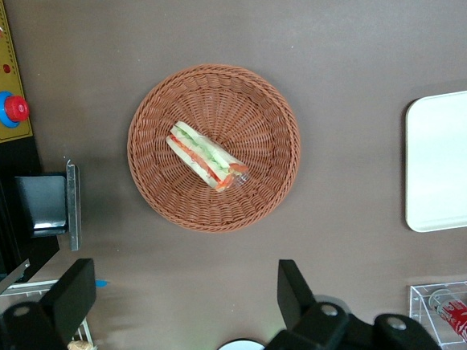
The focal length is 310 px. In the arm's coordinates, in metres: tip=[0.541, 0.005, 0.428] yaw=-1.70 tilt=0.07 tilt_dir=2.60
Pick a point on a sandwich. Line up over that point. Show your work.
Sandwich: at (205, 156)
Where the gripper would land: (209, 148)
Error right in the image ≈ -0.007 m
Error up in the image ≈ -0.012 m
Image right, in the arm's axes = (cos(yaw), sin(yaw)) = (cos(-1.70), sin(-1.70)) = (-0.129, -0.992)
Image up, in the arm's axes = (-sin(yaw), cos(yaw)) = (0.992, -0.129)
Move = error right × image right + error up × image up = -0.007 × (-0.129, -0.992) + (-0.012) × (0.992, -0.129) = (-0.011, 0.008) m
Target = tip + move = (0.541, 0.005) + (-0.011, 0.008) = (0.530, 0.013) m
Length of the move = √((-0.011)² + 0.008²) = 0.014 m
Lined up before the move (within 0.02 m)? 0.014 < 0.02, so yes
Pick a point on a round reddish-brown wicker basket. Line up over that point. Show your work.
Round reddish-brown wicker basket: at (259, 104)
Where the gripper would land: (209, 148)
Error right in the image ≈ 0.085 m
Error up in the image ≈ 0.065 m
Image right, in the arm's axes = (cos(yaw), sin(yaw)) = (cos(-1.70), sin(-1.70)) = (-0.129, -0.992)
Image up, in the arm's axes = (-sin(yaw), cos(yaw)) = (0.992, -0.129)
Move = error right × image right + error up × image up = 0.085 × (-0.129, -0.992) + 0.065 × (0.992, -0.129) = (0.054, -0.093) m
Target = tip + move = (0.541, 0.005) + (0.054, -0.093) = (0.595, -0.088) m
Length of the move = √(0.054² + (-0.093)²) = 0.108 m
Lined up before the move (within 0.02 m)? 0.108 ≥ 0.02, so no
